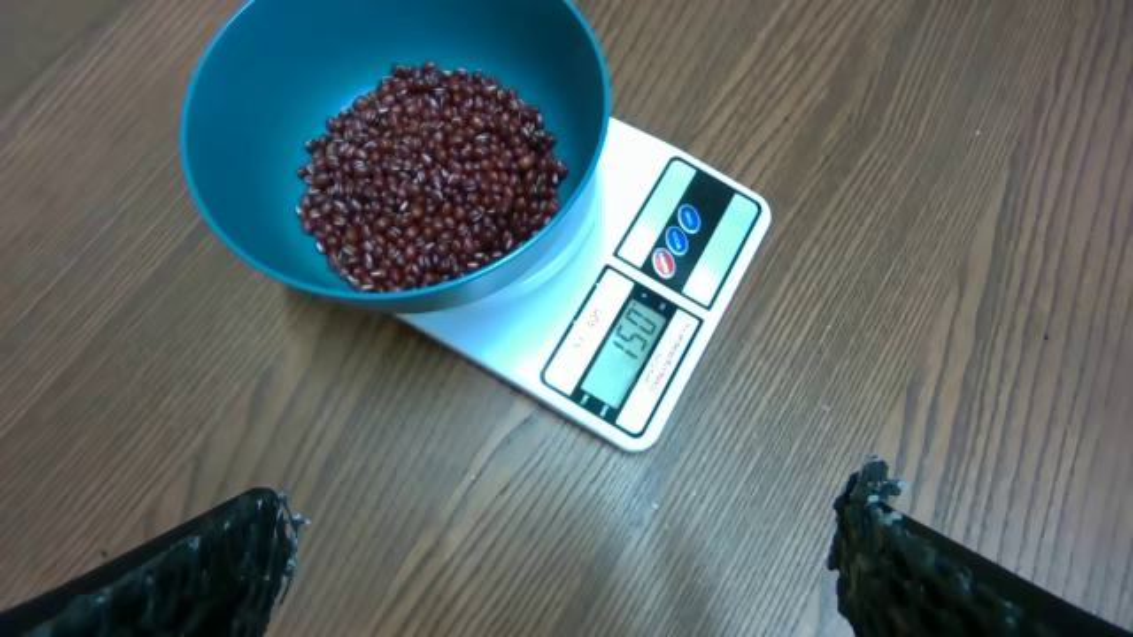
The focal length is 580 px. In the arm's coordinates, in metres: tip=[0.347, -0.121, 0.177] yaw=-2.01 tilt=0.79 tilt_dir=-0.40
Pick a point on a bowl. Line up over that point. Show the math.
Bowl: pixel (246, 122)
Going straight down, the gripper lands at: (580, 522)
Gap right in the image ≈ -0.145 m
Gap up in the image ≈ 0.164 m
Image right, in the arm's axes = (cos(yaw), sin(yaw)) = (cos(-2.01), sin(-2.01)) = (-0.425, -0.905)
Image up, in the arm's axes = (-sin(yaw), cos(yaw)) = (0.905, -0.425)
Move = gap right · image right + gap up · image up = -0.145 · (-0.425, -0.905) + 0.164 · (0.905, -0.425) = (0.210, 0.062) m
Goal = tip + move = (0.347, -0.121) + (0.210, 0.062) = (0.557, -0.059) m
Distance to move = √(0.210² + 0.062²) = 0.219 m
Already lined up (within 0.02 m)? 0.219 ≥ 0.02, so no
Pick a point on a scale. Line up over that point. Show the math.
Scale: pixel (682, 230)
Going straight down, the gripper lands at: (580, 522)
Gap right in the image ≈ 0.053 m
Gap up in the image ≈ 0.141 m
Image right, in the arm's axes = (cos(yaw), sin(yaw)) = (cos(-2.01), sin(-2.01)) = (-0.425, -0.905)
Image up, in the arm's axes = (-sin(yaw), cos(yaw)) = (0.905, -0.425)
Move = gap right · image right + gap up · image up = 0.053 · (-0.425, -0.905) + 0.141 · (0.905, -0.425) = (0.105, -0.108) m
Goal = tip + move = (0.347, -0.121) + (0.105, -0.108) = (0.452, -0.229) m
Distance to move = √(0.105² + (-0.108)²) = 0.151 m
Already lined up (within 0.02 m)? 0.151 ≥ 0.02, so no
